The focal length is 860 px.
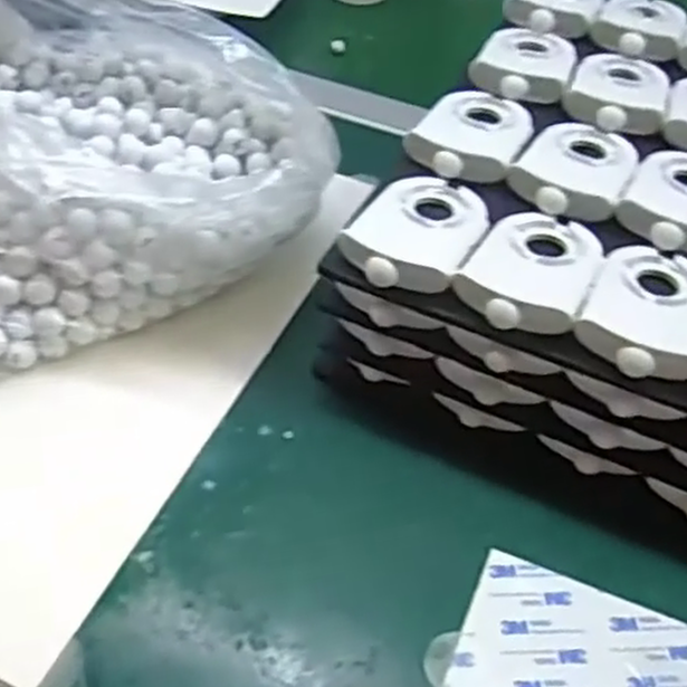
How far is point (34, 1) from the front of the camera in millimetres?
541

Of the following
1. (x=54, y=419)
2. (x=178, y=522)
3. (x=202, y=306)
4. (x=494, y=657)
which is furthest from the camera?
(x=202, y=306)

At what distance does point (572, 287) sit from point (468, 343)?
0.185 ft

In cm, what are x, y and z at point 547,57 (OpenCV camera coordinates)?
(13.3, -18.6, 55.8)

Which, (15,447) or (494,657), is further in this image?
(15,447)

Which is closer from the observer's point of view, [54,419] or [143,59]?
[54,419]

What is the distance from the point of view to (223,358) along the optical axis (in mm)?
517

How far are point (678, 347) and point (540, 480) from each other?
0.109m

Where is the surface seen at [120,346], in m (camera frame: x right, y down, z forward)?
(-0.129, 0.002, 0.507)

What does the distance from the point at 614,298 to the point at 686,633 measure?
0.158m

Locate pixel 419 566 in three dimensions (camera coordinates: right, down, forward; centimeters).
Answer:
(3.7, 10.7, 41.4)

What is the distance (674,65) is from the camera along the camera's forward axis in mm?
573

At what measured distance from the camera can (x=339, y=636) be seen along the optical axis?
39.0cm

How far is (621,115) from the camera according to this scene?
1.661 ft

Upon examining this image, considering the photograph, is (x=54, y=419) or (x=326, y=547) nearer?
(x=326, y=547)

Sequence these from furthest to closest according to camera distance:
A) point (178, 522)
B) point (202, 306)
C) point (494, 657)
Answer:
1. point (202, 306)
2. point (178, 522)
3. point (494, 657)

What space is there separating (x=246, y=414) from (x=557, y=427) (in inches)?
6.50

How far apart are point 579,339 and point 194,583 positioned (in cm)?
21.0

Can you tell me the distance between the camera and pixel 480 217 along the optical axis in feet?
1.463

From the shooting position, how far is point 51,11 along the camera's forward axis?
1.776ft

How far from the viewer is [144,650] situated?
380 millimetres

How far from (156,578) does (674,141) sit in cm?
37.7

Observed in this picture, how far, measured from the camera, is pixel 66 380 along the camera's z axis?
1.606 ft
